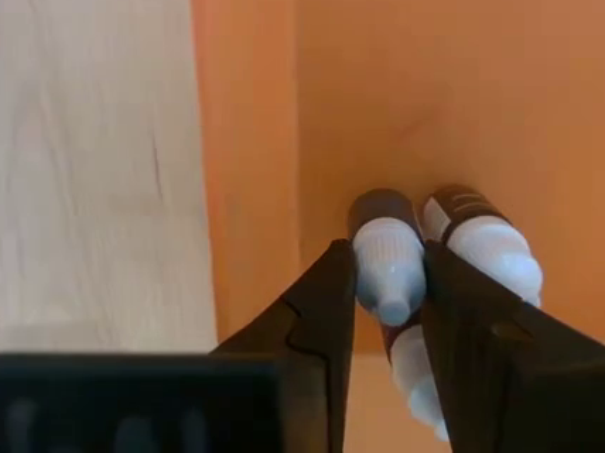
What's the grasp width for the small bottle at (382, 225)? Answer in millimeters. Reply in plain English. Something like 14mm.
